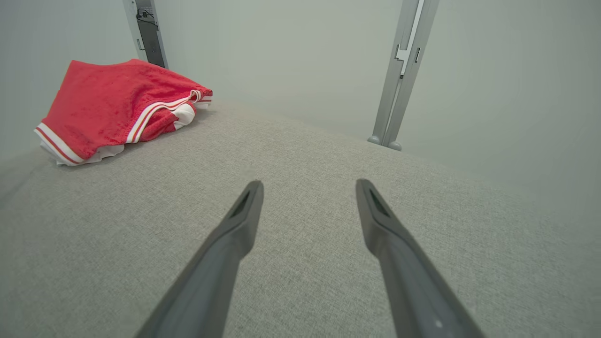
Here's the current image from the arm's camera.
The garment near x=112, y=108 sits 33.6 cm from the camera.
As the crow flies, the surface at x=130, y=110 to the garment near x=112, y=108 is 2.3 cm.
In the depth comparison of the surface at x=484, y=46 and the surface at x=130, y=110, the closer one is the surface at x=130, y=110.
Of the surface at x=518, y=34 and the surface at x=279, y=145, the camera is closer to the surface at x=279, y=145.
